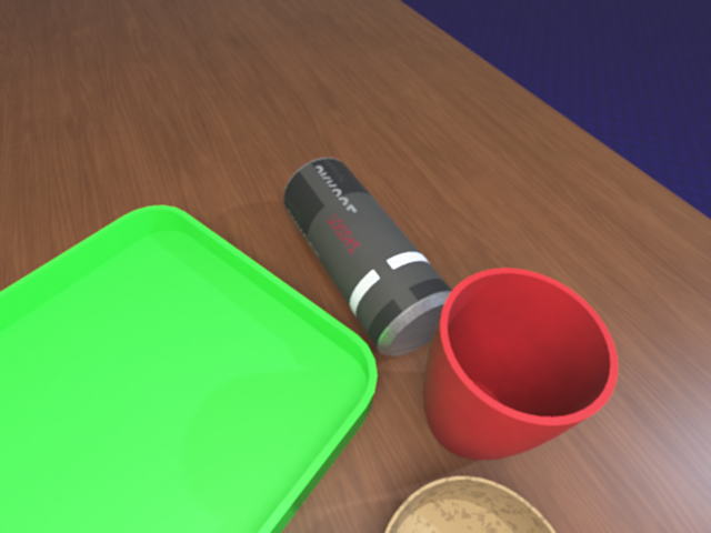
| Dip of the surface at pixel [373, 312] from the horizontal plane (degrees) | 60° |
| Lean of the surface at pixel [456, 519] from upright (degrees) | 90° |
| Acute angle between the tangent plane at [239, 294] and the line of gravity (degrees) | 90° |
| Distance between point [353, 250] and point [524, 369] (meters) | 0.108 metres |
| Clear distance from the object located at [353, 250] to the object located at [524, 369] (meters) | 0.014 metres |
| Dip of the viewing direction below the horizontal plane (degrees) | 53° |
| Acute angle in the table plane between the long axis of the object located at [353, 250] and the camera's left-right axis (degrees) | 60° |
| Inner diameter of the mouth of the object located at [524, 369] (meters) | 0.058 metres |
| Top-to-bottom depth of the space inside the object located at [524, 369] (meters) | 0.090 metres |
